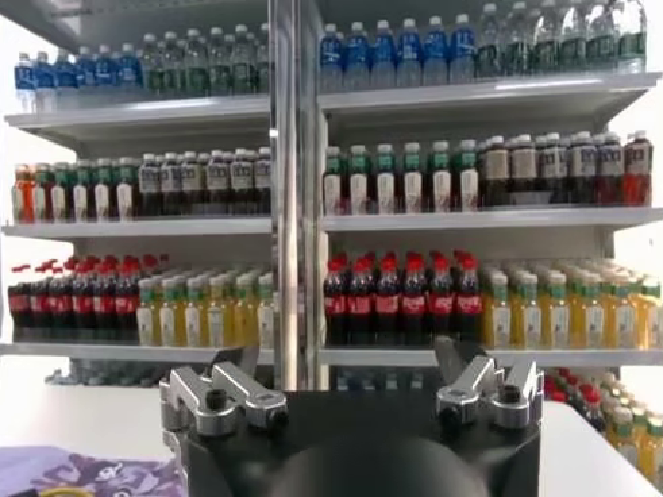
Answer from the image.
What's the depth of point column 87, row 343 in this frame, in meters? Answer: It's 1.30 m away.
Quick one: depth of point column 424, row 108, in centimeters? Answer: It's roughly 126 cm from the lens.
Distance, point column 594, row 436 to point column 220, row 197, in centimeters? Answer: The distance is about 107 cm.
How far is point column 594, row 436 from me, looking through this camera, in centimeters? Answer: Maybe 50 cm.
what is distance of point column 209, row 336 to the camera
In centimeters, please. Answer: Somewhere near 125 cm.
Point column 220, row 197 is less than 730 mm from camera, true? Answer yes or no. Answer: No
